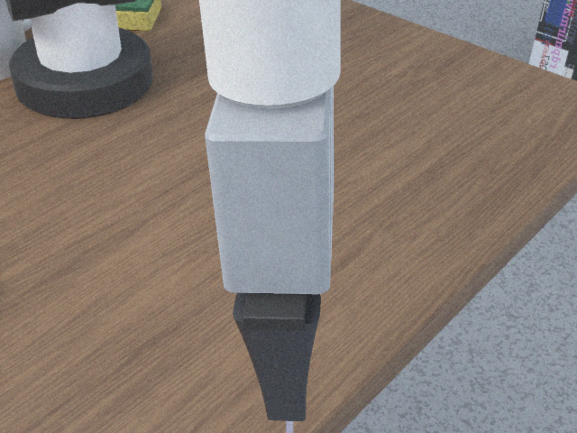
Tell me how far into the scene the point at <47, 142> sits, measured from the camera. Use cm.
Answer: approximately 66.6 centimetres
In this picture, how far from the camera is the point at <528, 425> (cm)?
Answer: approximately 154.6 centimetres
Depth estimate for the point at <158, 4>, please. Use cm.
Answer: approximately 86.3 centimetres
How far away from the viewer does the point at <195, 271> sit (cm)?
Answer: approximately 54.1 centimetres
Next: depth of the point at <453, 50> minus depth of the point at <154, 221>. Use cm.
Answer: approximately 22.5 centimetres
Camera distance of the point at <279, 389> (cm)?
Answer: approximately 27.9 centimetres
